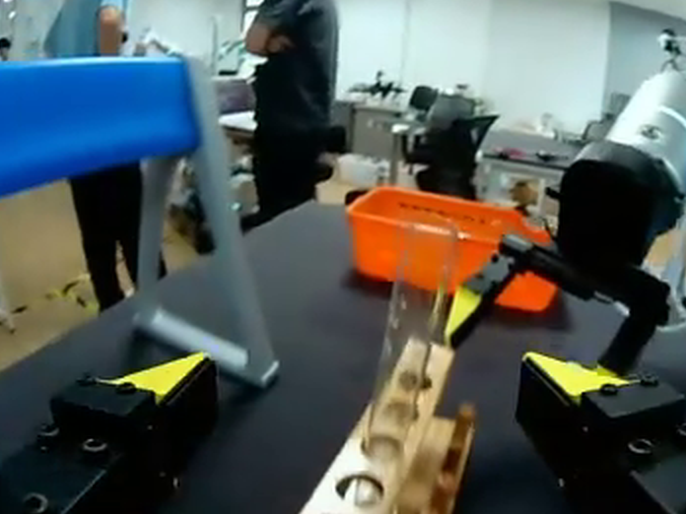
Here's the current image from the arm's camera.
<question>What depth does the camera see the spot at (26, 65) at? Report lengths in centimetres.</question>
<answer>approximately 15.2 centimeters</answer>
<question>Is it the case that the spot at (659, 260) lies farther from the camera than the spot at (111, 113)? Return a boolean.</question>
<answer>true</answer>
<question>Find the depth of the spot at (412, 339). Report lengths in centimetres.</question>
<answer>approximately 15.4 centimeters</answer>
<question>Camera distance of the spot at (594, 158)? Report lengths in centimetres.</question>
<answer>approximately 22.3 centimeters</answer>
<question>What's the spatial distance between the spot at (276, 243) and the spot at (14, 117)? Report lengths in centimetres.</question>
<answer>approximately 49.2 centimeters</answer>
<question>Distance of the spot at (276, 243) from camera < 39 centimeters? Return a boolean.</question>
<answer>false</answer>
